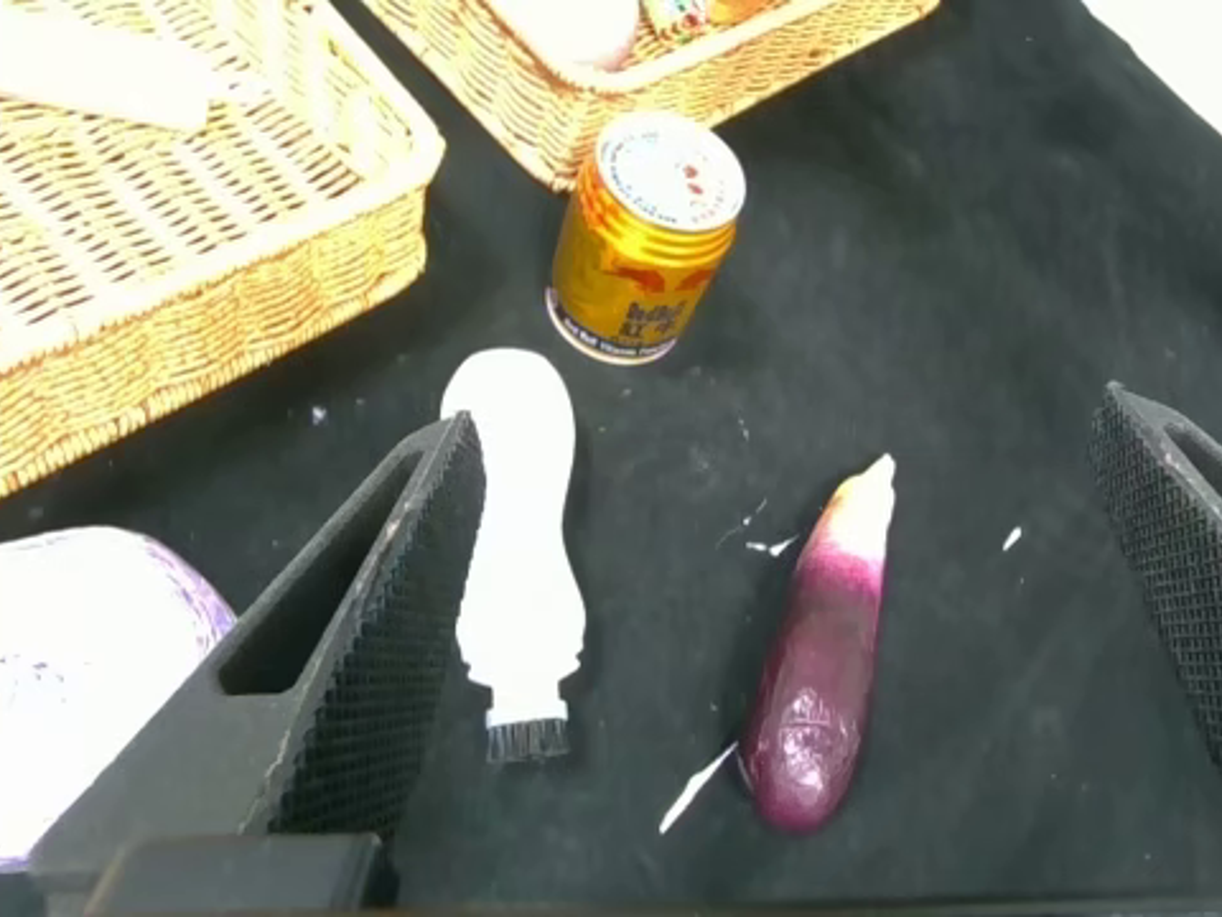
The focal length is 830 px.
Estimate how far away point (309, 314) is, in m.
0.31
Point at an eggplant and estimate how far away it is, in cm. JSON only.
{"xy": [805, 727], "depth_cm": 28.0}
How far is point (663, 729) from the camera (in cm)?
29.6
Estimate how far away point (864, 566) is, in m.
0.32
